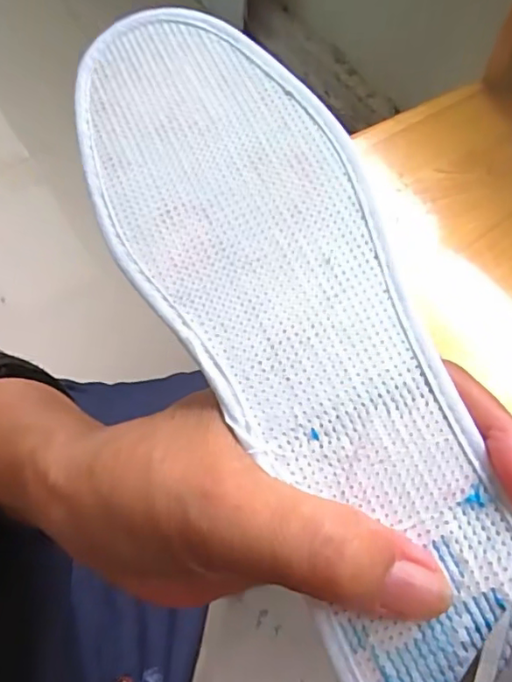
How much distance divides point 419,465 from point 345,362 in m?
0.033

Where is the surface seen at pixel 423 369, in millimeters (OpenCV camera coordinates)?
(45, 8, 149)

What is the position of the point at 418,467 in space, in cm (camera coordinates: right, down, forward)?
(4.2, 3.3, 14.5)

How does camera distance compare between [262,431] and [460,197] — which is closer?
[262,431]

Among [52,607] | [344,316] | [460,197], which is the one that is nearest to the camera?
[344,316]

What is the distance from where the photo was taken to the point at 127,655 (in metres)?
0.337

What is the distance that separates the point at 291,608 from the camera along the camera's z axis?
803 millimetres

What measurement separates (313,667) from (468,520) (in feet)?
2.550

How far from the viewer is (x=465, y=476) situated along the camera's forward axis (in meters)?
0.141

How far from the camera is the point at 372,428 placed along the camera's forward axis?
14.8 cm

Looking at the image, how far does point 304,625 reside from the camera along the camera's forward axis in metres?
0.799

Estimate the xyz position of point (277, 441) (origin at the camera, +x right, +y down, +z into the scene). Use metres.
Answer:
(0.006, 0.027, 0.152)

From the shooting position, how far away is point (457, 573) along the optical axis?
0.451ft

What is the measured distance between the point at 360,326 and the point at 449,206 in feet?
1.632

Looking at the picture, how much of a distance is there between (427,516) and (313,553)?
3.4cm

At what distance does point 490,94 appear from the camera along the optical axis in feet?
2.206

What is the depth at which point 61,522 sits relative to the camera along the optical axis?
16.7 centimetres

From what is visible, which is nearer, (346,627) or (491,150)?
(346,627)

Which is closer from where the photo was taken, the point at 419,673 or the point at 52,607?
the point at 419,673

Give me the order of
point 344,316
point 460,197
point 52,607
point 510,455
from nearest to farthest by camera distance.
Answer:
point 510,455, point 344,316, point 52,607, point 460,197

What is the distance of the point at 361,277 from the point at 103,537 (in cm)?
9.8

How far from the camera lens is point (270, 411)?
15.4 centimetres

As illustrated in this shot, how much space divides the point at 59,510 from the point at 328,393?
0.084m
